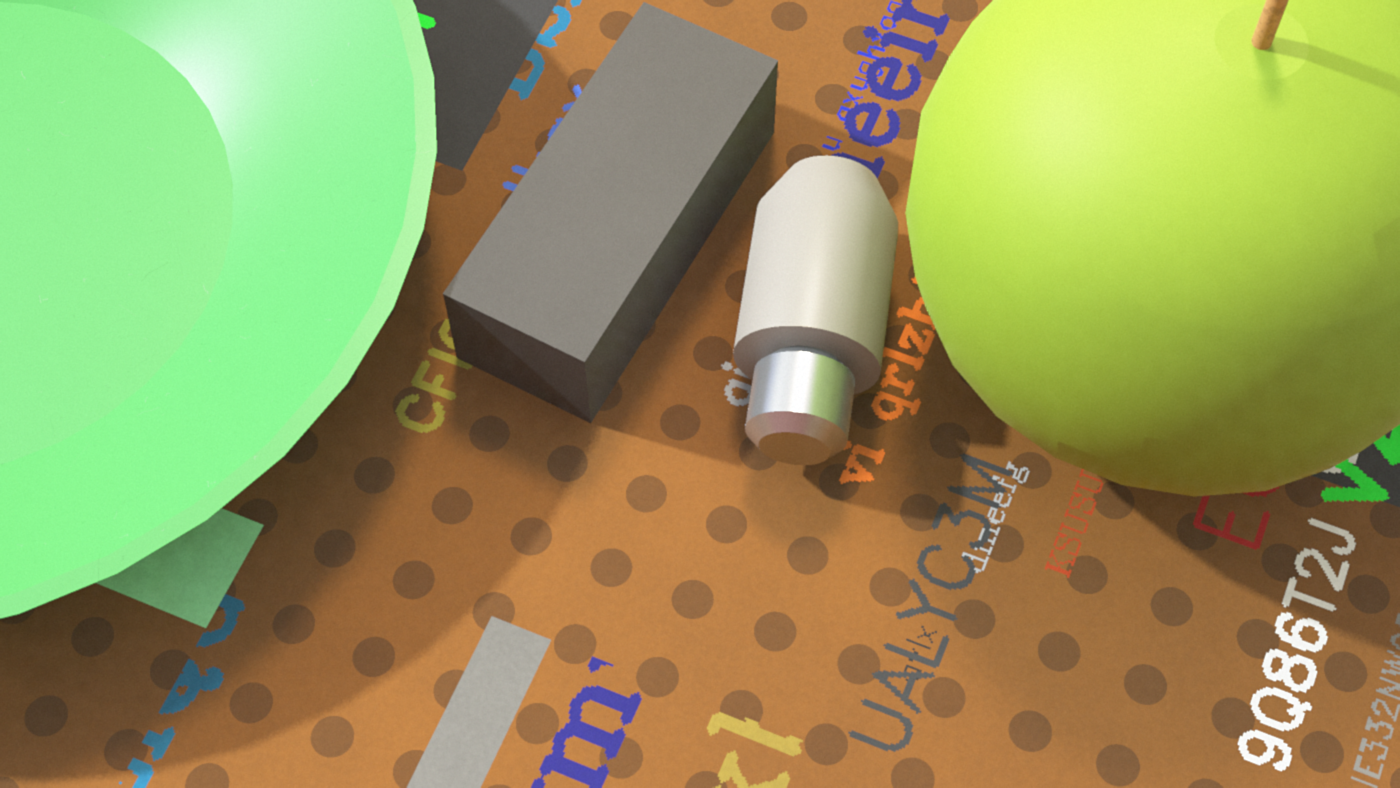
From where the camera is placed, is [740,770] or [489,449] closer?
[740,770]

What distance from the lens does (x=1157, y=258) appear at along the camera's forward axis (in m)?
0.257

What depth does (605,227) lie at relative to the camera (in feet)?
1.022

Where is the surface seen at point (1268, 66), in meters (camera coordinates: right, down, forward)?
(0.069, -0.040, 0.259)

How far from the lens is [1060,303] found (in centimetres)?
26.5

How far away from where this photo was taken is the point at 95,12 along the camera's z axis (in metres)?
0.348

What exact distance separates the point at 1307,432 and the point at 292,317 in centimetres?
14.3

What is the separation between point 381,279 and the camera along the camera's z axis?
0.302 meters

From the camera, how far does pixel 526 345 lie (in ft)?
1.006

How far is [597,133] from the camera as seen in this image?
0.319 metres

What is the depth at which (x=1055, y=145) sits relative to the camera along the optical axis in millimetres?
263

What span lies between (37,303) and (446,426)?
65 mm

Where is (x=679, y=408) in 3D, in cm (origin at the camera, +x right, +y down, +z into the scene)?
(-0.3, 0.2, 31.9)

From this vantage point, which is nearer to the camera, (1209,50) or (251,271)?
(1209,50)

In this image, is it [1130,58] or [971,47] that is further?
[971,47]

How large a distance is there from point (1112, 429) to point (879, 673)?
52 mm
